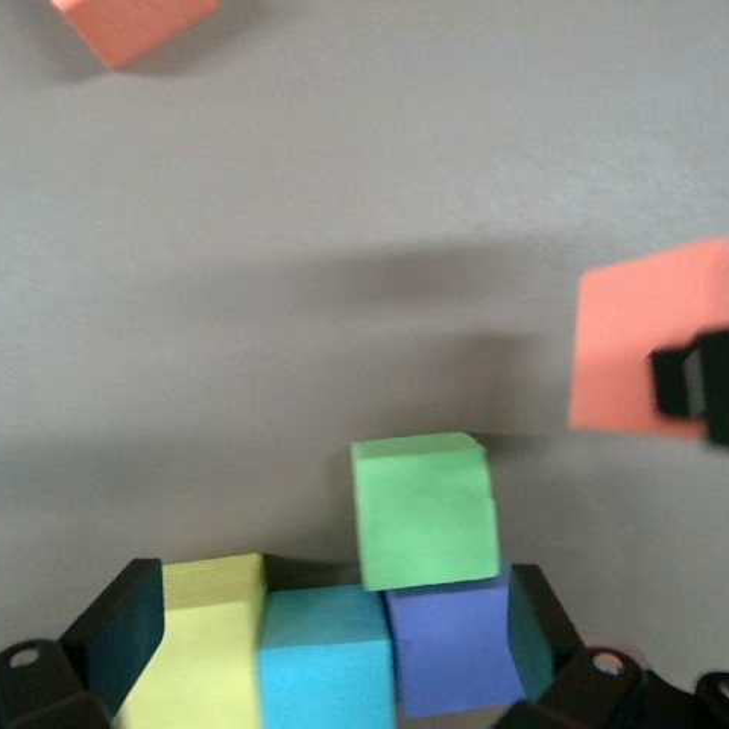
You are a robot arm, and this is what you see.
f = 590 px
Q: If the orange block at [120, 29] were shoved to the right across the picture, would it head toward the middle or the edge?
A: the middle
Q: Suppose wrapping paper unrolled sideways across the frame reached the orange block at [120, 29] first and the green block at [424, 501] second. Which edge, left or right, did it start at?
A: left
